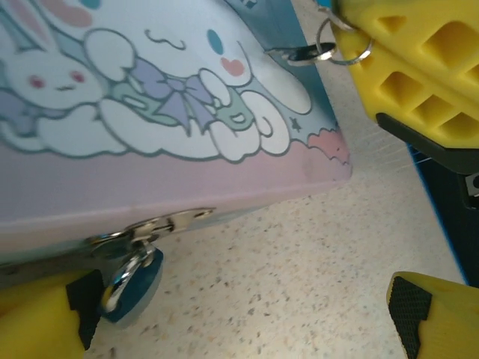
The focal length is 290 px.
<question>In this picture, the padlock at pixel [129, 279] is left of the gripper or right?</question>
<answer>left</answer>
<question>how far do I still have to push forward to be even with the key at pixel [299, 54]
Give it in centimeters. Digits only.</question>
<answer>3.5</answer>
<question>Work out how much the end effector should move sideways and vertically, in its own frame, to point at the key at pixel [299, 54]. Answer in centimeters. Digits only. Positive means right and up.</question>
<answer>+1.8, +6.6</answer>
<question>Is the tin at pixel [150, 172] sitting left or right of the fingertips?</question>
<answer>left</answer>
